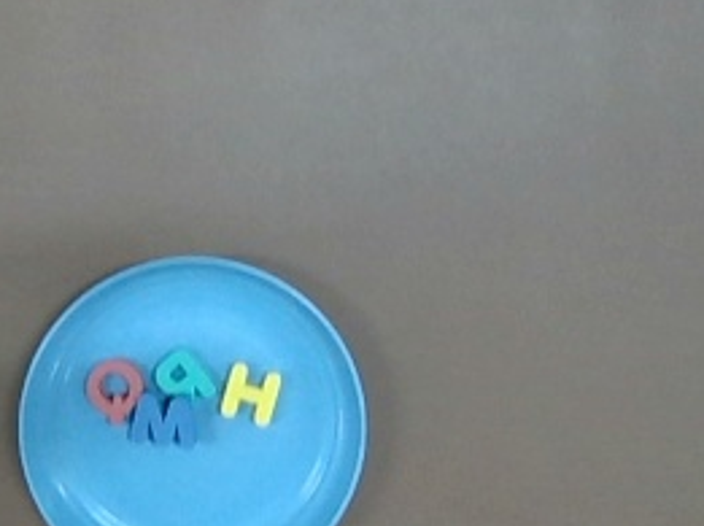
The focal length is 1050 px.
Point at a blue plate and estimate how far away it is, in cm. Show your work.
Location: (184, 524)
Edge pixels: (17, 428), (368, 428)
Size in pixels = 368 - 17 = 351 px
True size: about 19.9 cm
Distance from the camera = focal length * true size / size in pixels = 1050 * 19.9 / 351 = 59.5 cm
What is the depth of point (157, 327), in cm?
60.8
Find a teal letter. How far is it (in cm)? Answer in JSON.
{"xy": [184, 376], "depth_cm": 60.3}
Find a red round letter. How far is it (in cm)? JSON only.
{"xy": [111, 392], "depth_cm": 60.5}
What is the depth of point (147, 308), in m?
0.606
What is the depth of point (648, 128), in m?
0.613
